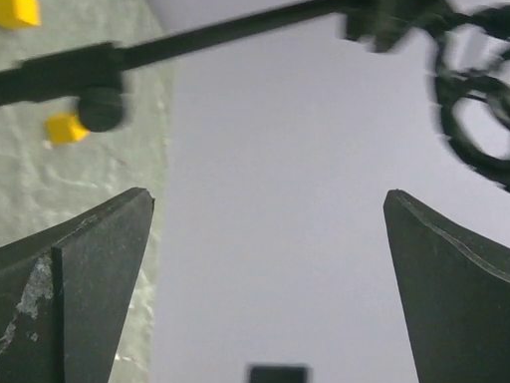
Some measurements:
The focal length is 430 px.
Prompt: whats the distance gripper tips -> the small yellow cube located at x=14, y=6
A: 55.9cm
B: 32.1cm
C: 97.1cm
Response: B

